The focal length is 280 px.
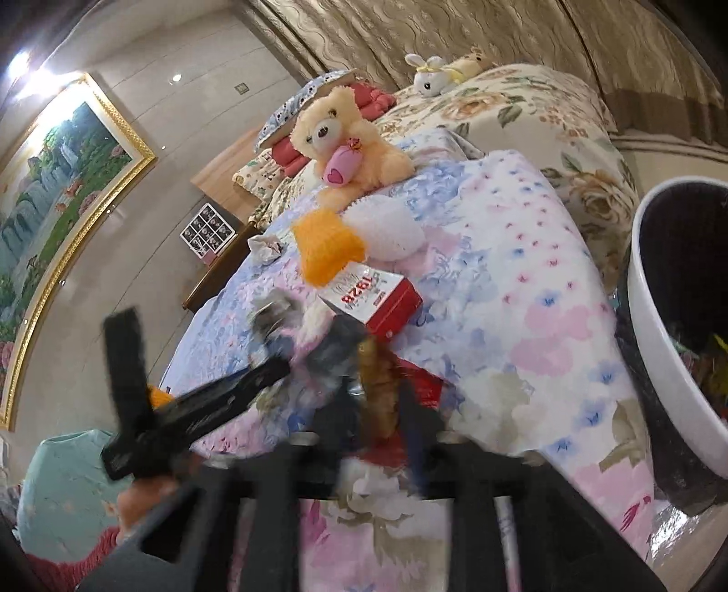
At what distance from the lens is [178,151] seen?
119.1 centimetres

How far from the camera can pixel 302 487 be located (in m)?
0.065

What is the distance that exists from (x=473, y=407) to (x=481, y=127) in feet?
1.948

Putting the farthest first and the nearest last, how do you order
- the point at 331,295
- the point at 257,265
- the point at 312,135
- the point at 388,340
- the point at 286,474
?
the point at 257,265, the point at 312,135, the point at 331,295, the point at 388,340, the point at 286,474

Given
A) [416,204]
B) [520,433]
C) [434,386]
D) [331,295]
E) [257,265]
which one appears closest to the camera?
[520,433]

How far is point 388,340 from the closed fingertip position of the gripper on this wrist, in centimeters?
8.8

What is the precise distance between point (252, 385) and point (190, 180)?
1708mm

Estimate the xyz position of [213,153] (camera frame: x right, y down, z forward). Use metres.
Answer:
(-0.987, -1.002, 1.349)

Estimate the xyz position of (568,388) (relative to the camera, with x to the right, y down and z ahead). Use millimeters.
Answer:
(103, 39, 115)

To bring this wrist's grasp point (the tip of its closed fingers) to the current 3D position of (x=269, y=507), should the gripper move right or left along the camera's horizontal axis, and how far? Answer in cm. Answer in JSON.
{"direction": "left", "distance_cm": 2.5}

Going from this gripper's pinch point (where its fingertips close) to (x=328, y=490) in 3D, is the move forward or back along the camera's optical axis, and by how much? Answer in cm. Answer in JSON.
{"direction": "back", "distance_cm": 6.4}

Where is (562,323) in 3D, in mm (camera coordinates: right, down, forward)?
(114, 6, 138)

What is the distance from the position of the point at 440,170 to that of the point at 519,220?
0.182 m

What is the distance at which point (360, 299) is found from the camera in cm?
22.6

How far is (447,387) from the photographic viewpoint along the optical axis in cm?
16.3

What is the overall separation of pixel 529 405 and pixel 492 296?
0.085 m

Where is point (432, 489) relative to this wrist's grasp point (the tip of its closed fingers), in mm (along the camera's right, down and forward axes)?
(16, 12, -65)

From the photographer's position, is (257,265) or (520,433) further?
(257,265)

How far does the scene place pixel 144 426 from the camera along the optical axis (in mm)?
125

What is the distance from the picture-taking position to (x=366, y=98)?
934 mm

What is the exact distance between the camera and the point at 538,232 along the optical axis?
0.190 metres

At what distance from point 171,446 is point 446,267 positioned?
0.812ft

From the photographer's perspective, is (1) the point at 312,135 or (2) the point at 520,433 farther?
(1) the point at 312,135

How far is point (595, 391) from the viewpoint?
103 mm

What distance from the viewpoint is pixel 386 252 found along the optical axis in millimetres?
266

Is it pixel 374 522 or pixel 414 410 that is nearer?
pixel 414 410

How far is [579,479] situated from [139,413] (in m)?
0.249
